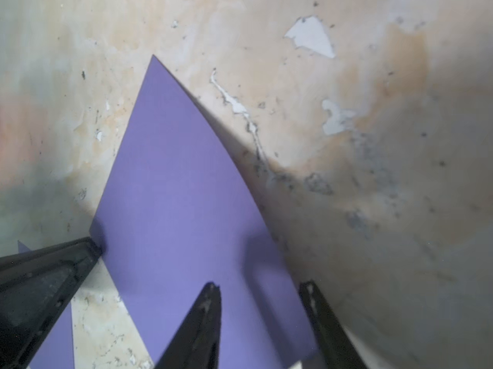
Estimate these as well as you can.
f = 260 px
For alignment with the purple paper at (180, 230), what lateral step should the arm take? Left: 3.9 centimetres.
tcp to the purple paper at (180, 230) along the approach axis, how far 4.3 centimetres.
